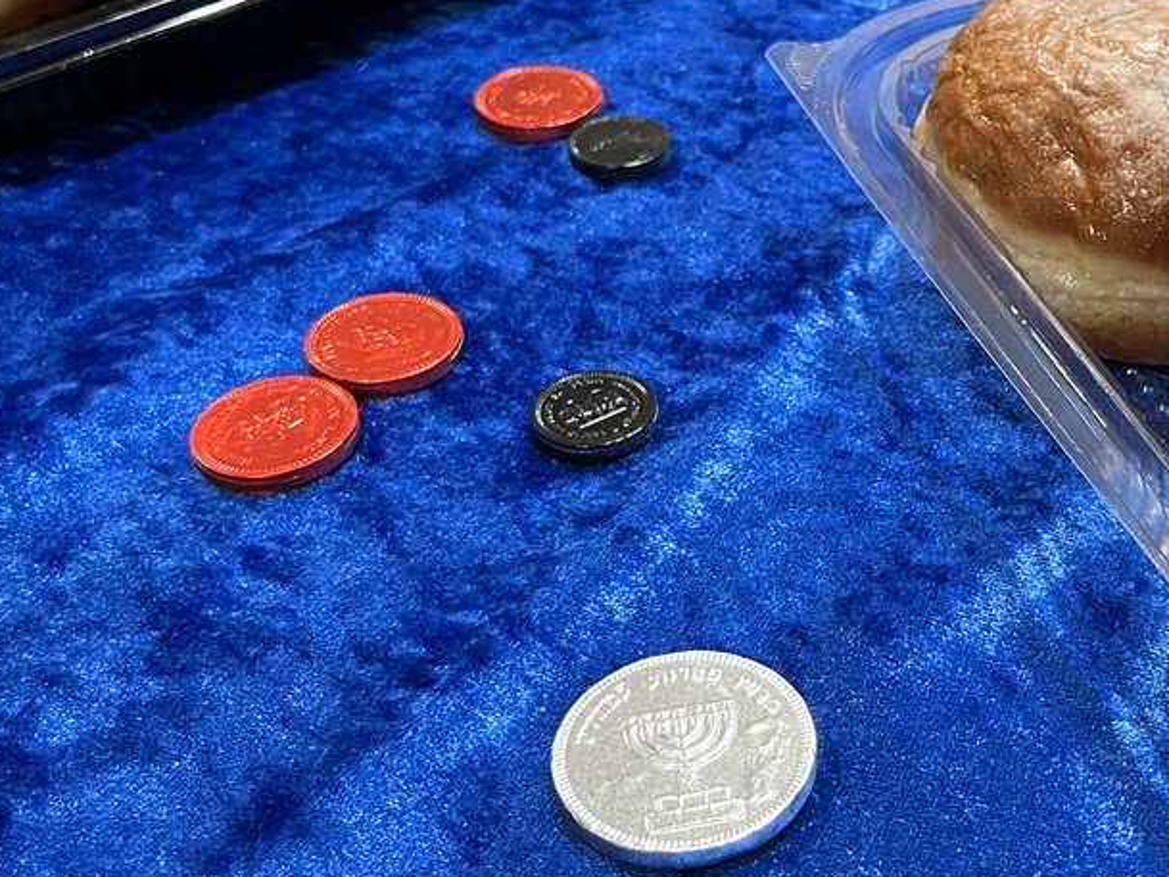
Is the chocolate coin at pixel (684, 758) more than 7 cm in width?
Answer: No.
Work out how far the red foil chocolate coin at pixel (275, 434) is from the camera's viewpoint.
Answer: 40.8 cm.
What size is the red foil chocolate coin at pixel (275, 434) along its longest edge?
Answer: 3.0 cm.
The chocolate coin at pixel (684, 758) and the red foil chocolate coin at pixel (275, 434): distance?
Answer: 10.6 cm.
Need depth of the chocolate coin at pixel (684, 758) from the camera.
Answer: 35.1 cm.
